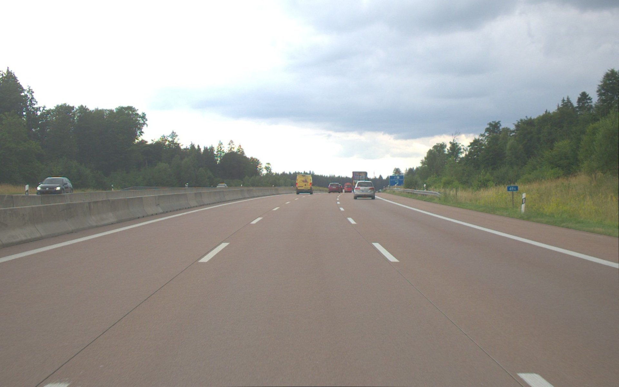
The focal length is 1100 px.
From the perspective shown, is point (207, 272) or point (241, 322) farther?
point (207, 272)

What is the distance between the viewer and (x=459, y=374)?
8654 millimetres

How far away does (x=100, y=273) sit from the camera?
17398 millimetres

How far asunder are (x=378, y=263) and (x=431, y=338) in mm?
9097

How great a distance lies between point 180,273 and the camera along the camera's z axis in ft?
57.2

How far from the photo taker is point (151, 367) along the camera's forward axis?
28.9 feet

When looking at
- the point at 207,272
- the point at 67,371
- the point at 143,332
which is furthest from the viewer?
the point at 207,272

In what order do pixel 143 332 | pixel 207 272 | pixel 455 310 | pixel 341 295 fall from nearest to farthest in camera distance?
pixel 143 332
pixel 455 310
pixel 341 295
pixel 207 272

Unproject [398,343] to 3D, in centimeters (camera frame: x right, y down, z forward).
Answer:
(84, 142, 1023)

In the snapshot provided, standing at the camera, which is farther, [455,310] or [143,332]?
[455,310]

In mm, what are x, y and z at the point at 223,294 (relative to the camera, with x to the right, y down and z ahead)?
(-1098, 1353, 14385)

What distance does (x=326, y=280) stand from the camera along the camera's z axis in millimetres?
16434

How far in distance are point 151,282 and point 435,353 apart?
724 cm

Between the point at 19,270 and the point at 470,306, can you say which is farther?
the point at 19,270

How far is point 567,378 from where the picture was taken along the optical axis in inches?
337

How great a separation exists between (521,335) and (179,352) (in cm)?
342

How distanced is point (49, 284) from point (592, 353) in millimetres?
8378

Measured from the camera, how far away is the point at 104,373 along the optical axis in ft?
28.2

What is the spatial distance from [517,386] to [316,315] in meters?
4.37

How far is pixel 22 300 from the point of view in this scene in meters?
13.6

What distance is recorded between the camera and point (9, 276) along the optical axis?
16613 mm

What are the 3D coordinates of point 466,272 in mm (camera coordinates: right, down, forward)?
(2601, 1340, 18049)

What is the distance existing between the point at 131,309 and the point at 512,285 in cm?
596
